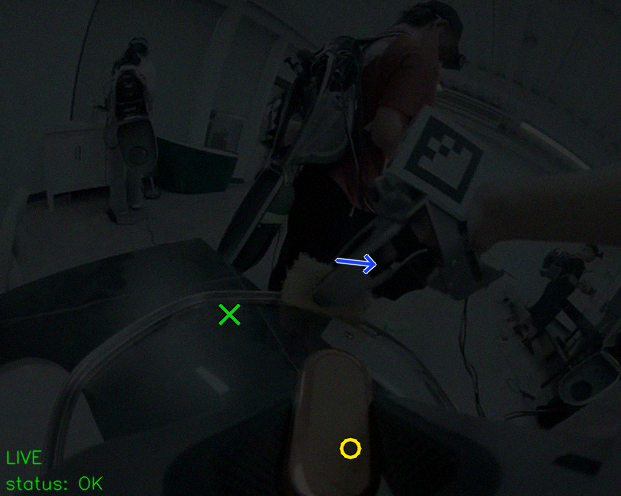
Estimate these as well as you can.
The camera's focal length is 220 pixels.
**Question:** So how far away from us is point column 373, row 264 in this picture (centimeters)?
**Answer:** 16.9 cm

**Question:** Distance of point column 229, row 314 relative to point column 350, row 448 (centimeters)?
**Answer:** 15.8 cm

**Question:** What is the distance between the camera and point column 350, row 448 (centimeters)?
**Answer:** 5.9 cm

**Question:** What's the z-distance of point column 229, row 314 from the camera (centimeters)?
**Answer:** 18.9 cm

